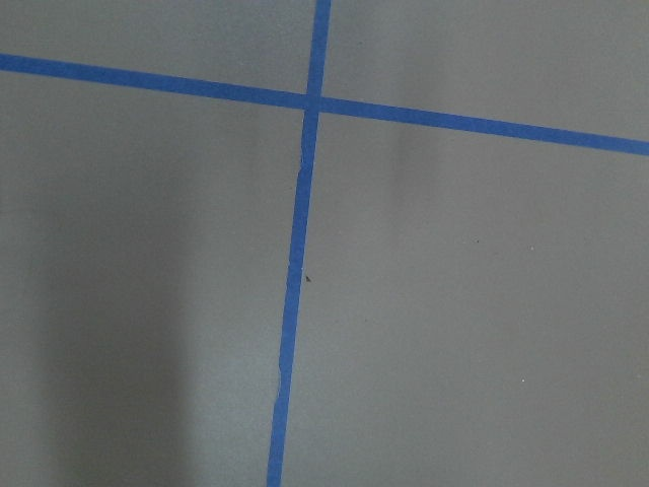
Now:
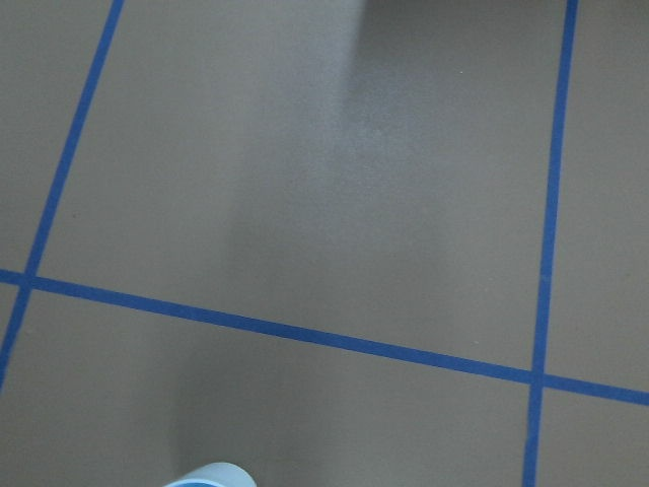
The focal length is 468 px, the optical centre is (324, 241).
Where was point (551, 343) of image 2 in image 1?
[332, 61]
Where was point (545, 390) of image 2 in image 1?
[324, 115]
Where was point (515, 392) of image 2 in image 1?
[290, 119]
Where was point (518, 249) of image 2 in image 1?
out of view
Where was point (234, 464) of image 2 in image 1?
out of view
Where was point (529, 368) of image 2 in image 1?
[307, 92]
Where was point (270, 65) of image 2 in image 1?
out of view
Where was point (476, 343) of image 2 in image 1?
[242, 65]
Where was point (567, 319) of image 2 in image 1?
[352, 32]
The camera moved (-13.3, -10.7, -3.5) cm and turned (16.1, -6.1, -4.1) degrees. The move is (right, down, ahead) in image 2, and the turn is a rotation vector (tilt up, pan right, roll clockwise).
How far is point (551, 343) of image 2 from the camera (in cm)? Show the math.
Match in image 1: (332, 61)
Lens distortion: small
Corrected for the turn = (332, 61) rotated by (-16.1, 6.1, 4.1) degrees = (388, 202)
Disparity in x = 388 - 551 = -163 px
Pixels from centre = 388 - 324 = 64 px
Depth = (focal length * move right - pixels from centre * move ahead) / disparity = (468 * (-13.3) - 64 * (-3.5)) / (-163) = (-6224.4 - (-224)) / (-163) = -6000.4 / (-163) = 36.8 cm
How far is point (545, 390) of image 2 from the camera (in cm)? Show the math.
Match in image 1: (324, 115)
Lens distortion: small
Corrected for the turn = (324, 115) rotated by (-16.1, 6.1, 4.1) degrees = (378, 251)
Disparity in x = 378 - 545 = -167 px
Pixels from centre = 378 - 324 = 54 px
Depth = (focal length * move right - pixels from centre * move ahead) / disparity = (468 * (-13.3) - 54 * (-3.5)) / (-167) = (-6224.4 - (-189)) / (-167) = -6035.4 / (-167) = 36.1 cm
